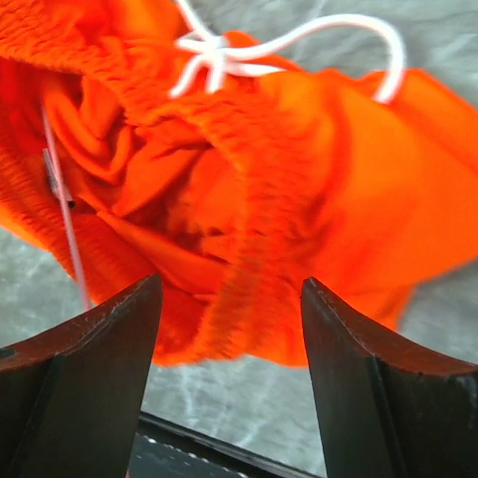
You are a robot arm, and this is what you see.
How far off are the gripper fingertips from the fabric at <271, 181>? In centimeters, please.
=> Approximately 5.1 centimeters.
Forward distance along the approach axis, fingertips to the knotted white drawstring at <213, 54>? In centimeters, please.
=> Approximately 11.3 centimeters.
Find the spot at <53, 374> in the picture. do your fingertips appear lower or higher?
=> Higher.
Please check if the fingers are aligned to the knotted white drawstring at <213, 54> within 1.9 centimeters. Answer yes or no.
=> No.
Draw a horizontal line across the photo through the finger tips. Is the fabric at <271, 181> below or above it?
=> Above.
